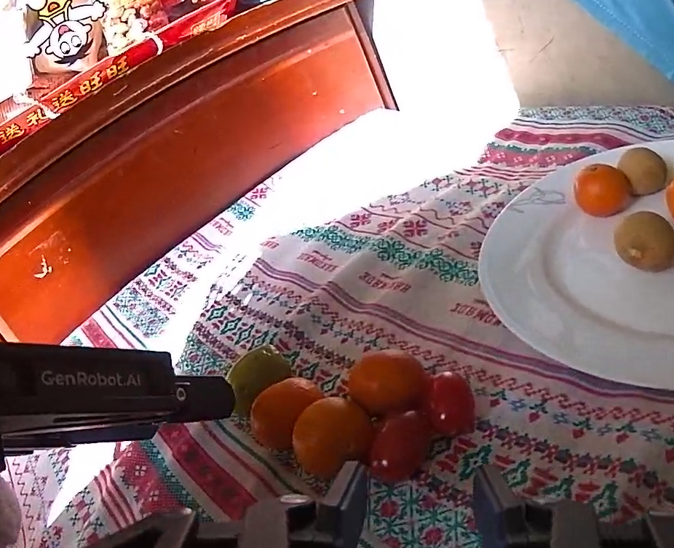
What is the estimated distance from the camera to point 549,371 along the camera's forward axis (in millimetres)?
197

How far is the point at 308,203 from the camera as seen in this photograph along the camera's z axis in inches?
17.19

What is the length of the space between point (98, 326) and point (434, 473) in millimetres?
319

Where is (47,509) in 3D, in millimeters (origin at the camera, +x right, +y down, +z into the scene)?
(-173, 127, 260)

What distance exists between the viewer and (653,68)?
1.075ft

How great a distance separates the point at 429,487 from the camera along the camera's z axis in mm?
178

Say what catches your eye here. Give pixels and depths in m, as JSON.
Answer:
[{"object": "white plate", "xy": [570, 296], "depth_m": 0.222}, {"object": "green lime", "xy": [257, 369], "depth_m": 0.247}, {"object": "red snack bag", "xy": [53, 27], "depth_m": 0.509}]

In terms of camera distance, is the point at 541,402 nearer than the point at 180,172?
Yes

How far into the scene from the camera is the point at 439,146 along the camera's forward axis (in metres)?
0.43

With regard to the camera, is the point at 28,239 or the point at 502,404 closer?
the point at 502,404

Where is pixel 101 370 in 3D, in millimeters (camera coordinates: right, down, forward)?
(-69, 26, 146)

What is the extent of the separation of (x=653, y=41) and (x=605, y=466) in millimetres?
318

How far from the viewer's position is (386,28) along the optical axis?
522mm

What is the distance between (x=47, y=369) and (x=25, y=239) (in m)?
0.31

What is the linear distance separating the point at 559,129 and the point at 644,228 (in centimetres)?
18.7

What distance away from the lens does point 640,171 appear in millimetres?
257

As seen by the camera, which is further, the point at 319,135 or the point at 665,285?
the point at 319,135

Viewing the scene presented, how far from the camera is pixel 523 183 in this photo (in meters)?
0.33
